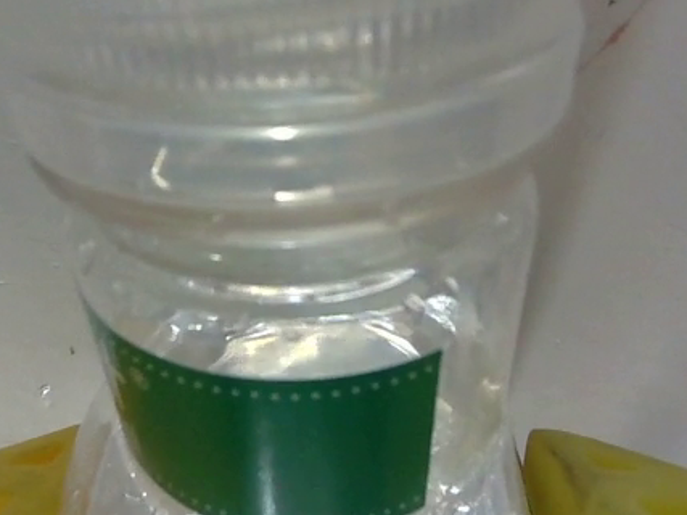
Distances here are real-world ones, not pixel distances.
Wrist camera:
the spot at [637, 419] / the spot at [152, 237] distance: 10.5 centimetres
the spot at [637, 419] camera distance: 13.1 centimetres
the spot at [152, 237] z-depth: 7.5 centimetres
d(the spot at [285, 314], the spot at [378, 81]): 2.9 centimetres
